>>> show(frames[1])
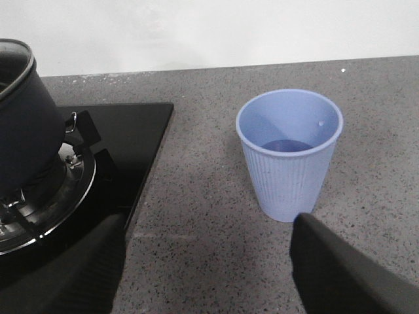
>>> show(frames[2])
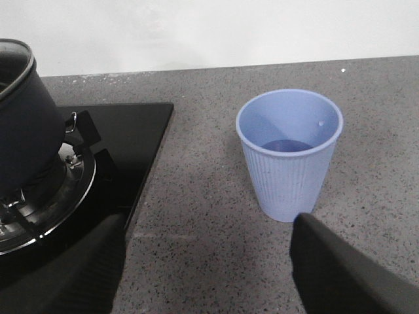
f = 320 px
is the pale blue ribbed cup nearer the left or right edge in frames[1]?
Right.
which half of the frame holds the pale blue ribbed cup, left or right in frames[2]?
Right.
